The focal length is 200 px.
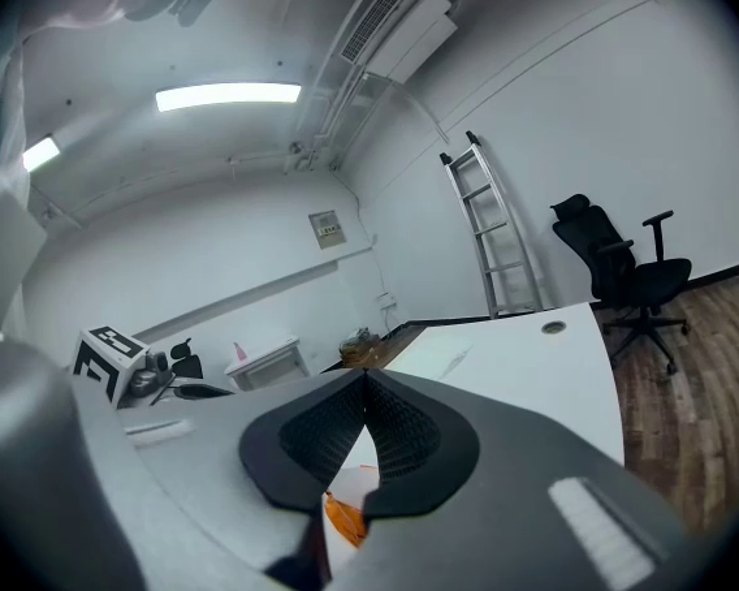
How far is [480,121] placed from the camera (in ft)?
3.81

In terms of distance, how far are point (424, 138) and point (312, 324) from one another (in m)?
2.48

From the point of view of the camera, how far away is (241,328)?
1981 mm

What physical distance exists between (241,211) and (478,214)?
264.2 cm

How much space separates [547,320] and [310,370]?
7.623ft

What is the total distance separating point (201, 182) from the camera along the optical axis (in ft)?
5.74

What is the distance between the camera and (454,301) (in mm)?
2201

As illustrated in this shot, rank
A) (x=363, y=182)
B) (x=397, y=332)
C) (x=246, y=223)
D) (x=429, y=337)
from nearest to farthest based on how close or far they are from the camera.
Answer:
1. (x=429, y=337)
2. (x=246, y=223)
3. (x=363, y=182)
4. (x=397, y=332)

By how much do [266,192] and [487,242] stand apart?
8.782 feet

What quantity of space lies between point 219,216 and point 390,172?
7.071ft

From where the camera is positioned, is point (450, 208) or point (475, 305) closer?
point (450, 208)

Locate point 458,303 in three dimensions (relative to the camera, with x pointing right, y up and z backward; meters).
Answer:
(1.035, -0.110, -2.170)

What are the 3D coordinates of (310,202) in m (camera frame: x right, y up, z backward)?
(-0.834, 1.286, -2.488)

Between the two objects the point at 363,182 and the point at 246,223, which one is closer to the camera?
the point at 246,223

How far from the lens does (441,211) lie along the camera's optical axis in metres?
1.87

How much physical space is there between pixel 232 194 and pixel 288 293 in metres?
1.45

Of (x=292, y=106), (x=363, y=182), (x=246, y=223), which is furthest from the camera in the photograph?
(x=363, y=182)

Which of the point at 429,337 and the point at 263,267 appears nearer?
the point at 429,337

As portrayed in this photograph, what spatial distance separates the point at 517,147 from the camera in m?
1.07

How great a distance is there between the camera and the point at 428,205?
194.6cm

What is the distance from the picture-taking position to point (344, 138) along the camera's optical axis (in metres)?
2.25

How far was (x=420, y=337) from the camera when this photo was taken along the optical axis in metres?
0.74

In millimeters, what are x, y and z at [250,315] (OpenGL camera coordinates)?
(-1351, -250, -2049)
